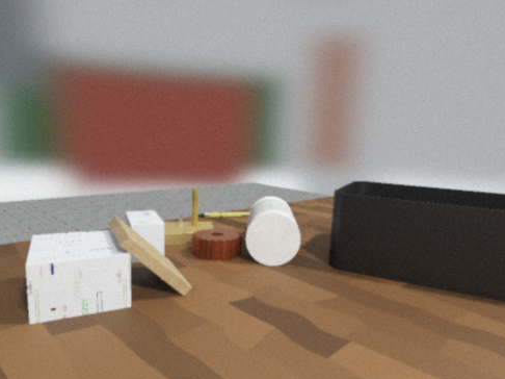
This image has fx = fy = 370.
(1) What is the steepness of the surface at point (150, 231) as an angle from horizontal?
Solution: 90 deg.
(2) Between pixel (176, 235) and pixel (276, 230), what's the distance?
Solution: 14.2 cm.
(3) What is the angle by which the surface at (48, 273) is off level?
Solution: 90 deg.
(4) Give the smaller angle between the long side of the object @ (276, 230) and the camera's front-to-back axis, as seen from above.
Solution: 1 deg.
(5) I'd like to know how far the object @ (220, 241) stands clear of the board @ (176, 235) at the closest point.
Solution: 1.0 cm.
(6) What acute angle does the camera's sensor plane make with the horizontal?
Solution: 82 deg.
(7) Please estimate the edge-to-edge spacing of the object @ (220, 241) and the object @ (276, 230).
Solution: 0.7 cm.
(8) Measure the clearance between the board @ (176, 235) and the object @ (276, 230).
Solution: 4.4 cm.
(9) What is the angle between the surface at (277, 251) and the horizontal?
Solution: 90 deg.
